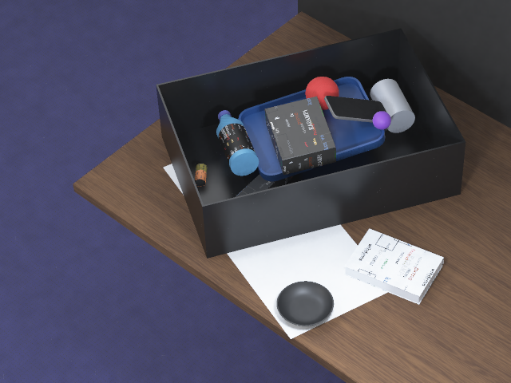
**Please estimate how far the mug at (x=394, y=104) lies from the bowl at (x=305, y=303).**
around 0.56 meters

**So how far is the bottle at (x=236, y=144) from the phone at (x=353, y=108)?**
around 0.28 meters

**Checking: how far is the mug at (x=394, y=104) from my camera right now?**
around 3.47 meters

